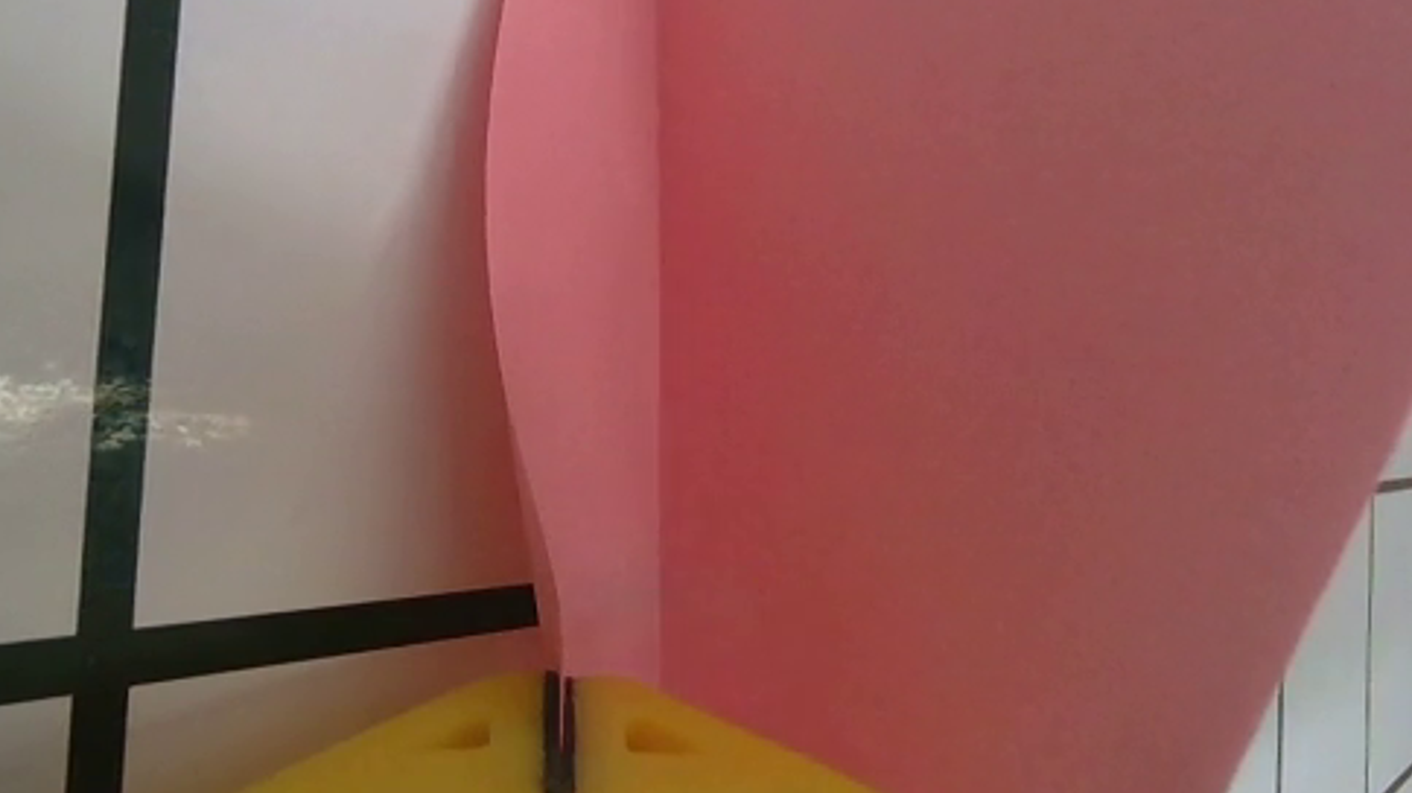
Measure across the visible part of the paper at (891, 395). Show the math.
True span ≈ 7.1 cm
Edge pixels: (494, 303), (1360, 504)
Span in pixels = √((1360 − 494)² + (504 − 303)²) = 889 px
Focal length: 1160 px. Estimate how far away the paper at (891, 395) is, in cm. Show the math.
Distance = focal length × true span / span in pixels = 1160 × 7.1 / 889 = 9.3 cm
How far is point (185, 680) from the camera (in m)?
0.08
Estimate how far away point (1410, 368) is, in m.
0.09
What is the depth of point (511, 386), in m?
0.10
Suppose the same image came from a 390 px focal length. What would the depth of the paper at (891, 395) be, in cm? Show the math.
Distance = focal length × true span / span in pixels = 390 × 7.1 / 889 = 3.1 cm
